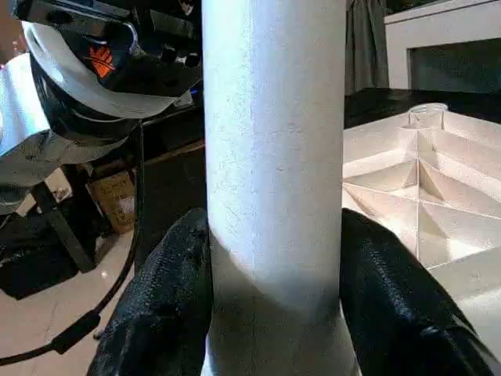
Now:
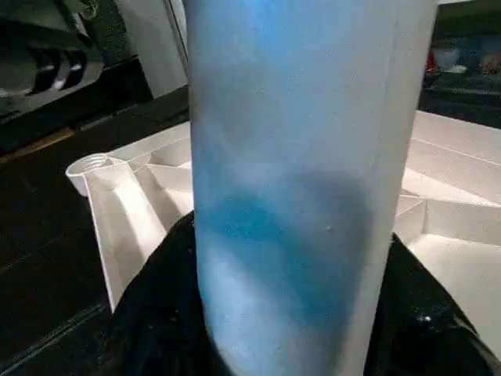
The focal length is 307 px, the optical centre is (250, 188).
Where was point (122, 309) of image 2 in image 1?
on the gripper
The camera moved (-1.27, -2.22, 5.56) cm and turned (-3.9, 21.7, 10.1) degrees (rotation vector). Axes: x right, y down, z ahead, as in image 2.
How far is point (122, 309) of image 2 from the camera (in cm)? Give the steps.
In image 1: it moves with the camera, so can't triangulate
Estimated depth ≈ 6.3 cm
